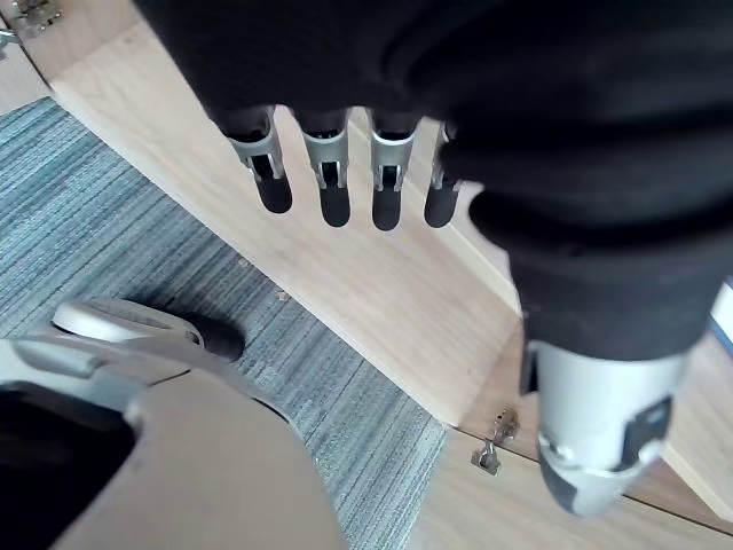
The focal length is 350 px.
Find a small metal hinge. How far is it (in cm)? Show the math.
Position in the image: (485, 457)
Opposite edges: (483, 469), (512, 409)
Span in pixels = √((512 - 483)² + (469 - 409)²) = 67 px
True span ≈ 10.5 cm
Distance = focal length · true span / span in pixels = 350 · 10.5 / 67 = 54.9 cm
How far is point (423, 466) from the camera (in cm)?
67.8
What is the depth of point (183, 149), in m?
0.521
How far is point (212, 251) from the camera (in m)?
0.586
